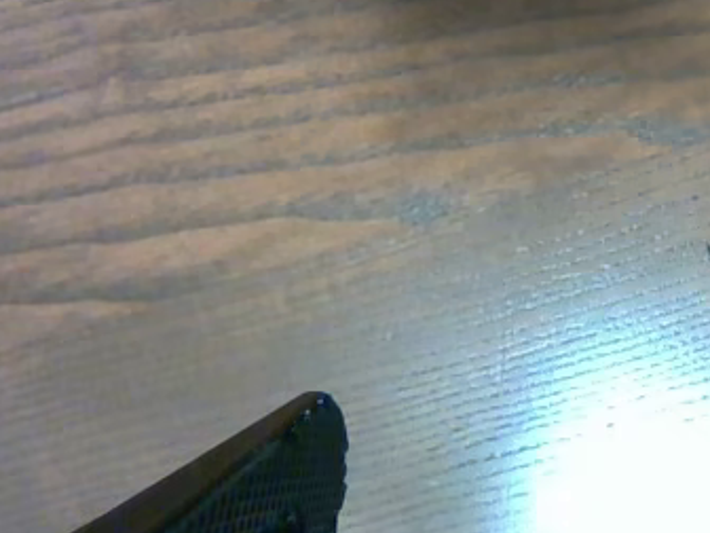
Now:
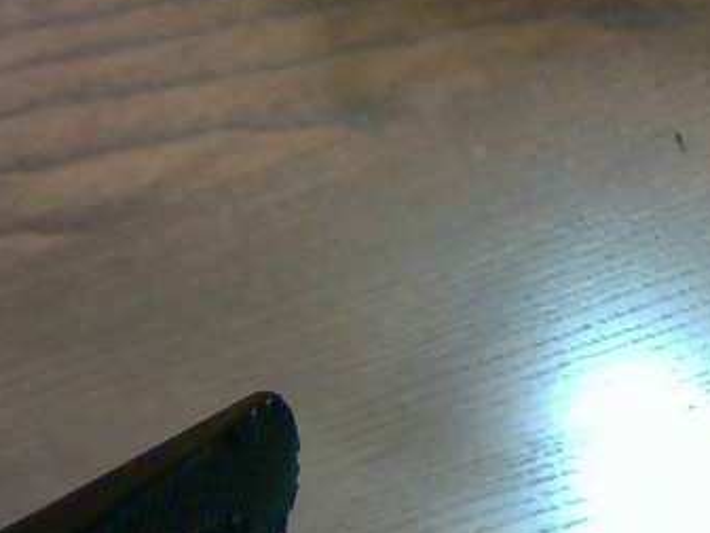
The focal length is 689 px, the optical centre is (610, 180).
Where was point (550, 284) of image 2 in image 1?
[578, 381]
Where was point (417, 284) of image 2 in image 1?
[452, 372]
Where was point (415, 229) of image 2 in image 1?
[455, 320]
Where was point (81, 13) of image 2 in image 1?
[171, 102]
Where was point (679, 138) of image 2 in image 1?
[709, 249]
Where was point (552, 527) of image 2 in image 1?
out of view
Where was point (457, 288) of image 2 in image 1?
[490, 379]
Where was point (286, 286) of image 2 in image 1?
[328, 366]
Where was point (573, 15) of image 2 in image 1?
[618, 130]
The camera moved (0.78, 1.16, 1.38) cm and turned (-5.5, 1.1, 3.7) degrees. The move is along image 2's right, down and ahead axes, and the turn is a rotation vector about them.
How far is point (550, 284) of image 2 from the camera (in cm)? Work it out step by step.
In image 1: (578, 381)
Lens distortion: small
Corrected for the turn = (578, 381) rotated by (5.5, -1.1, -3.7) degrees = (576, 313)
Disparity in y = 313 - 284 = 29 px
Pixels from centre = 313 - 180 = 133 px
Depth = (focal length * move down - pixels from centre * move ahead) / disparity = (689 * 1.16 - 133 * 1.38) / 29 = (799.24 - 183.54) / 29 = 615.7 / 29 = 21.2 cm
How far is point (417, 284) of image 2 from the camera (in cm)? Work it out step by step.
In image 1: (452, 372)
Lens distortion: small
Corrected for the turn = (452, 372) rotated by (5.5, -1.1, -3.7) degrees = (452, 313)
Disparity in x = 452 - 417 = 35 px
Pixels from centre = 452 - 610 = -158 px
Depth = (focal length * move right - pixels from centre * move ahead) / disparity = (689 * 0.78 - (-158) * 1.38) / 35 = (537.42 - (-218.04)) / 35 = 755.46 / 35 = 21.6 cm
